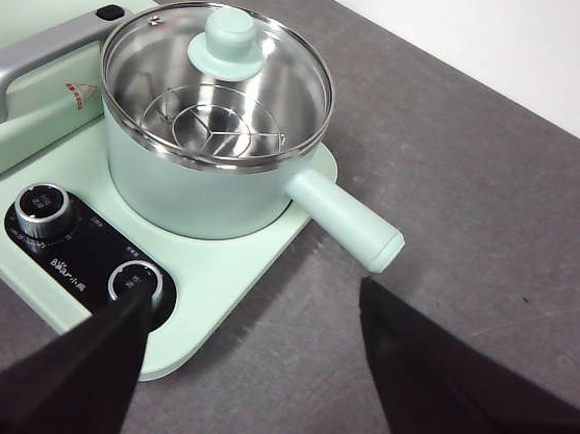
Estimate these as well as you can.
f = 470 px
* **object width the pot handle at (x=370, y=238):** 28 mm.
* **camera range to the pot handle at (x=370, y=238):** 293 mm.
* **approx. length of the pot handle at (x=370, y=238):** 80 mm.
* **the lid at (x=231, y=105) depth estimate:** 378 mm.
